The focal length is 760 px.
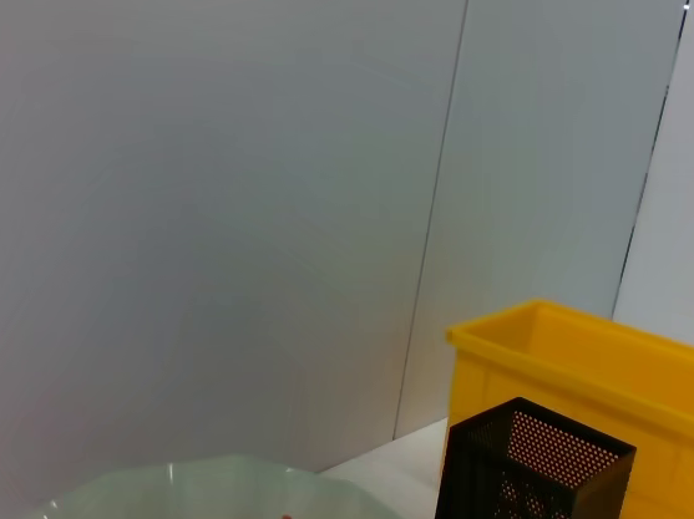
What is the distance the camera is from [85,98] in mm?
334

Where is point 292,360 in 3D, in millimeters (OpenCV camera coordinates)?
(-35, 65, 484)

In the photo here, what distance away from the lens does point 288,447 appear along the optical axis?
505 millimetres

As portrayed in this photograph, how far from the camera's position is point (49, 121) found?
325 mm

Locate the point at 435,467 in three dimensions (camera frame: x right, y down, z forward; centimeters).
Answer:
(6.7, 15.7, 57.0)

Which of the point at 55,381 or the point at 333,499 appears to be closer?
the point at 55,381

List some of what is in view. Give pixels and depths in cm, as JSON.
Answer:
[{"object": "plate", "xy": [140, 509], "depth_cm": 39.4}, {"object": "pen holder", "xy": [533, 484], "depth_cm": 35.7}]

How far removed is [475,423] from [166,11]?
10.14 inches

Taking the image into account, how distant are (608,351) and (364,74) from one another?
0.283m

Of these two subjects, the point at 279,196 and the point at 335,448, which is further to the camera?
the point at 335,448

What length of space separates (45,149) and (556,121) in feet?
1.508

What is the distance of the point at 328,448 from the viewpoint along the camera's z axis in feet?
1.765

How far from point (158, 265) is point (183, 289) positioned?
0.074 ft

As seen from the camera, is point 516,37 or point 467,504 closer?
point 467,504

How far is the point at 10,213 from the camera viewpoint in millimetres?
323

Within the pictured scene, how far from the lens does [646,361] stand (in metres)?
0.556

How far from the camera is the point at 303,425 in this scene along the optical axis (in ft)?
1.674

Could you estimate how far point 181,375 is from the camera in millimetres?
417
